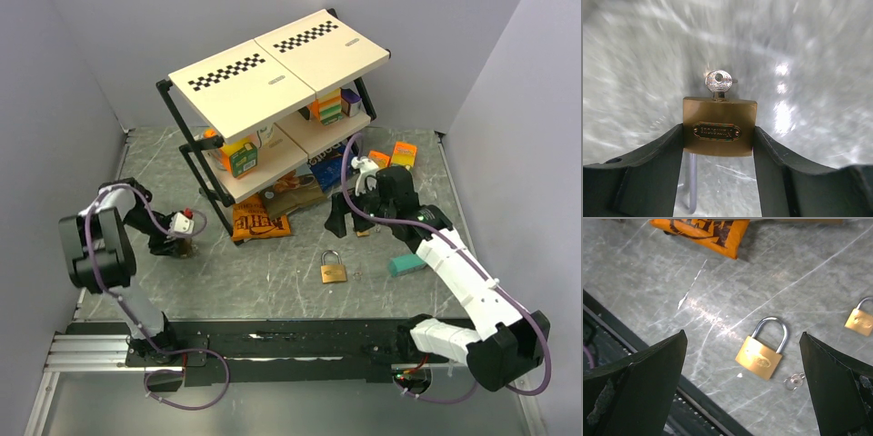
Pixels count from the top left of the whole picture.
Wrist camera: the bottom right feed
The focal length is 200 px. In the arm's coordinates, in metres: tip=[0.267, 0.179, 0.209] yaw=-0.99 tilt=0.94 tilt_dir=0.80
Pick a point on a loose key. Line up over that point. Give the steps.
Loose key: at (794, 380)
Where the gripper would land: (781, 327)
Error right in the image ≈ 0.021 m
Error up in the image ≈ -0.089 m
Image right, in the arm's axes = (cos(yaw), sin(yaw)) = (cos(-0.99), sin(-0.99)) = (0.549, -0.836)
Image up, in the arm's axes = (-sin(yaw), cos(yaw)) = (0.836, 0.549)
Move = error right · image right + error up · image up = 0.021 · (0.549, -0.836) + (-0.089) · (0.836, 0.549) = (-0.063, -0.066) m
New position = tip + move = (0.267, 0.179) + (-0.063, -0.066) = (0.204, 0.113) m
Distance to move = √((-0.063)² + (-0.066)²) = 0.091 m
Lined up already (within 0.02 m)? 0.091 ≥ 0.02, so no
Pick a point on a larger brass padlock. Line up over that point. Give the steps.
Larger brass padlock: at (761, 354)
Where the gripper would land: (781, 327)
Error right in the image ≈ -0.031 m
Error up in the image ≈ -0.045 m
Image right, in the arm's axes = (cos(yaw), sin(yaw)) = (cos(-0.99), sin(-0.99)) = (0.549, -0.836)
Image up, in the arm's axes = (-sin(yaw), cos(yaw)) = (0.836, 0.549)
Move = error right · image right + error up · image up = -0.031 · (0.549, -0.836) + (-0.045) · (0.836, 0.549) = (-0.055, 0.001) m
New position = tip + move = (0.267, 0.179) + (-0.055, 0.001) = (0.212, 0.180) m
Distance to move = √((-0.055)² + 0.001²) = 0.055 m
Lined up already (within 0.02 m)? 0.055 ≥ 0.02, so no
